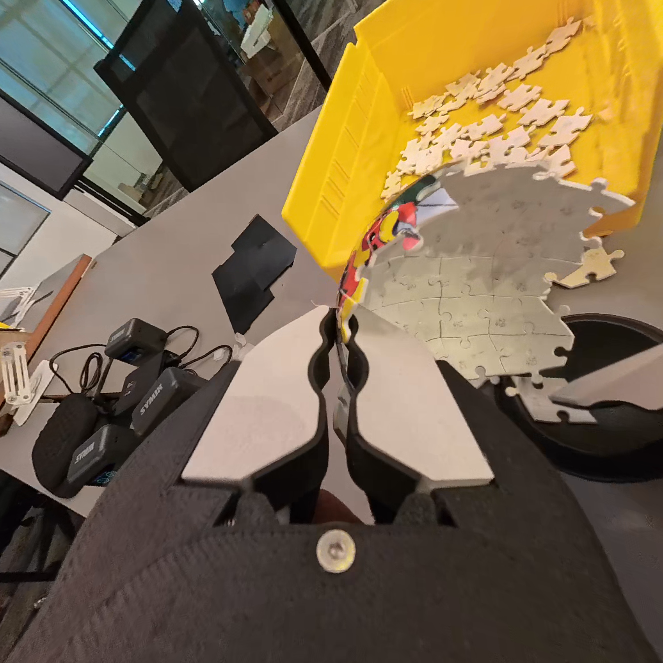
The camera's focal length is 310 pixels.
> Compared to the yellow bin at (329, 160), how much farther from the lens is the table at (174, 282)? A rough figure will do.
350 millimetres
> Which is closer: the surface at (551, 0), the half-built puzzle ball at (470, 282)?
the half-built puzzle ball at (470, 282)
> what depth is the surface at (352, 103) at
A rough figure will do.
324 millimetres
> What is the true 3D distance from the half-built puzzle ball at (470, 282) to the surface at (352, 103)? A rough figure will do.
261 millimetres
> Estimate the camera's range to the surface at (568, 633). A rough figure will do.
40 millimetres
